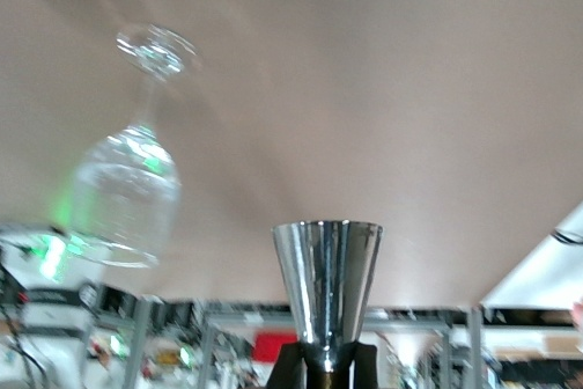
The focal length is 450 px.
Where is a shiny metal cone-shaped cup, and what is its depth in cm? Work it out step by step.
Pixel: (326, 256)
Opposite edges: (327, 222), (331, 371)
Size in pixels = √((331 − 327)² + (371 − 222)²) = 149 px
Actual size ≈ 5.0 cm
Depth = focal length × actual size ÷ size in pixels = 450 × 5.0 ÷ 149 = 15.1 cm
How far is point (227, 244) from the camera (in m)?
0.98
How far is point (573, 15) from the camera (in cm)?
35.5
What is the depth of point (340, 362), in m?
0.15
